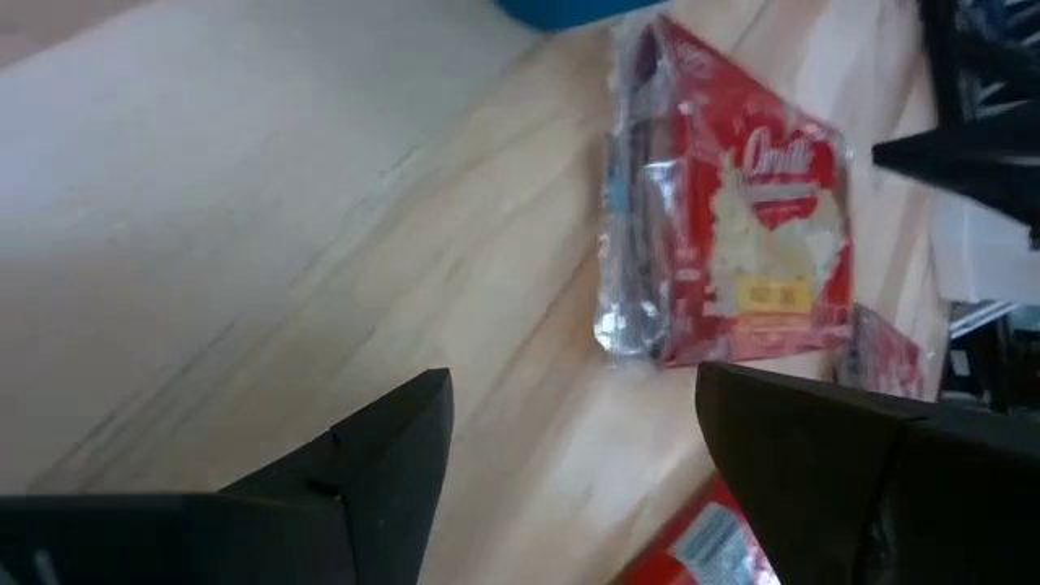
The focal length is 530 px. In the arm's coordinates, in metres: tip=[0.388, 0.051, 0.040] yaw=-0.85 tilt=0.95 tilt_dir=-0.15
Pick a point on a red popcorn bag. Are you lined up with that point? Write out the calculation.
Red popcorn bag: at (706, 551)
Spot straight below the gripper: (482, 391)
Offset right in the picture ≈ 0.090 m
Offset up in the picture ≈ -0.051 m
Picture right, in the arm's axes = (cos(yaw), sin(yaw)) = (cos(-0.85), sin(-0.85)) = (0.660, -0.751)
Picture up, in the arm's axes = (-sin(yaw), cos(yaw)) = (0.751, 0.660)
Move = offset right × picture right + offset up × picture up = 0.090 × (0.660, -0.751) + (-0.051) × (0.751, 0.660) = (0.021, -0.101) m
New position = tip + move = (0.388, 0.051) + (0.021, -0.101) = (0.409, -0.050) m
Distance to move = √(0.021² + (-0.101)²) = 0.103 m
Lined up (within 0.02 m)? 0.103 ≥ 0.02, so no
